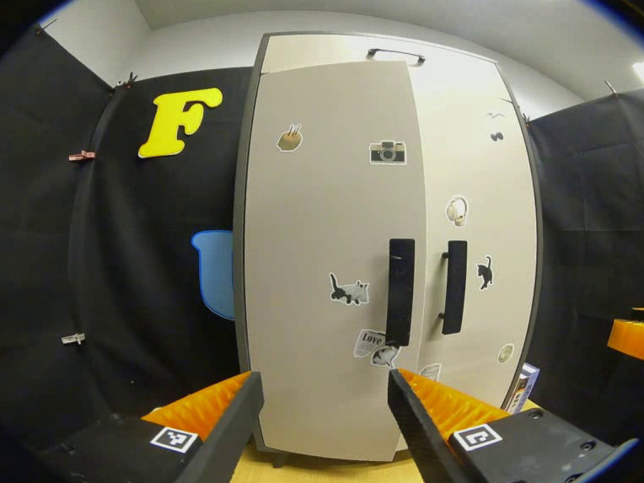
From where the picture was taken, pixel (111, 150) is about 709 mm away.
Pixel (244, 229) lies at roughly 362 mm from the camera.
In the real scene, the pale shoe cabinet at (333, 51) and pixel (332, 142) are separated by 281 mm, point to point.
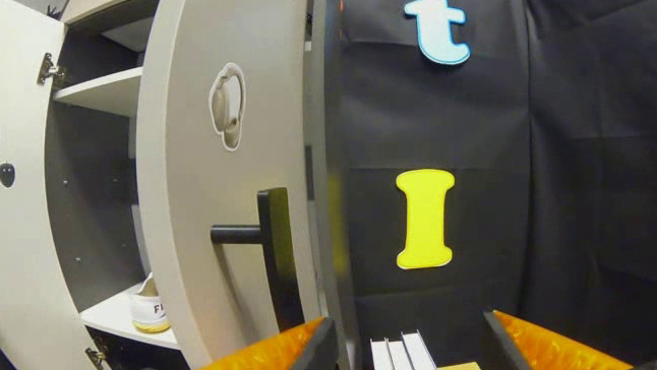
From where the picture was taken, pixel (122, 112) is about 626 mm away.
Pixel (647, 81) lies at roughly 431 mm from the camera.
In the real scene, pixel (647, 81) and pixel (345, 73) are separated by 785 mm, point to point.
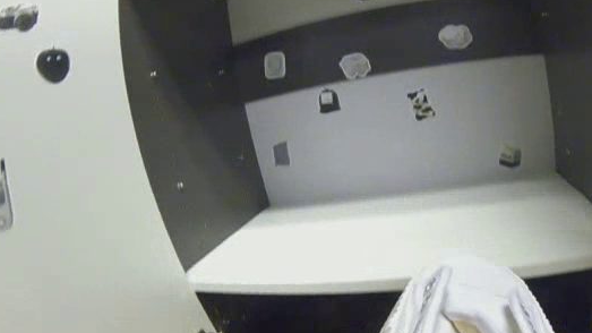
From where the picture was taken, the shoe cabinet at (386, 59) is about 514 mm away.
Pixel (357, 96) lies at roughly 546 mm from the camera.
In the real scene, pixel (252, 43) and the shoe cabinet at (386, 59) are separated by 224 mm, point to point.
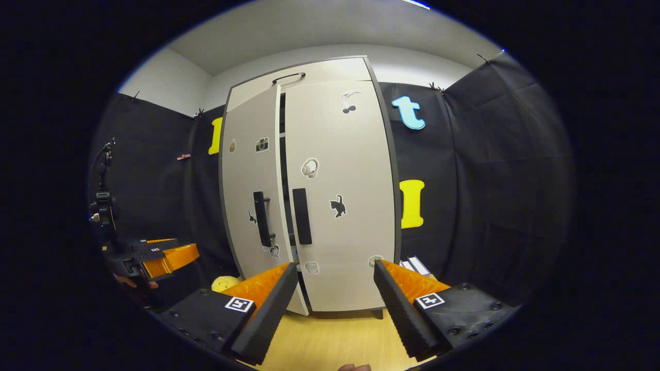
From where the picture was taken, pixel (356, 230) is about 404 mm away.
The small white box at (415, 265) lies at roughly 522 mm from the camera.
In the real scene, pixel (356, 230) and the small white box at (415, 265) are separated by 361 mm, point to point.
